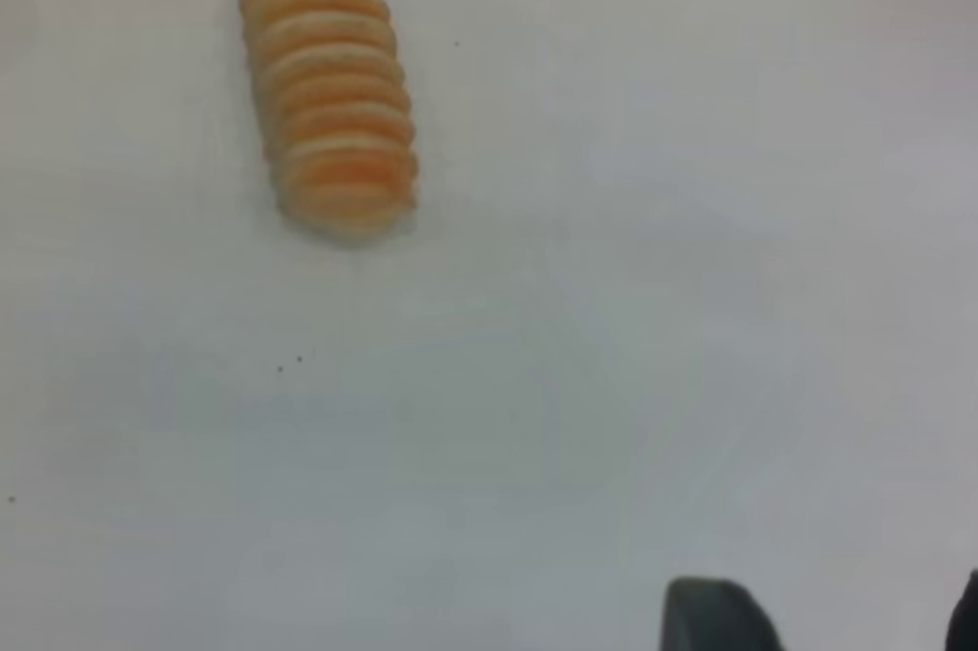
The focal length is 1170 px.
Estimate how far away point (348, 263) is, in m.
0.495
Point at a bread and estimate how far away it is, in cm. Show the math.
Location: (333, 101)
Edges: (255, 100), (403, 72)
Apparent size = √((403 - 255)² + (100 - 72)²) = 151 px
Physical size ≈ 6.4 cm
Distance from the camera = focal length × physical size / apparent size = 1170 × 6.4 / 151 = 49.6 cm
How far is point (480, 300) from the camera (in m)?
0.490
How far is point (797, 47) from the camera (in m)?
0.557
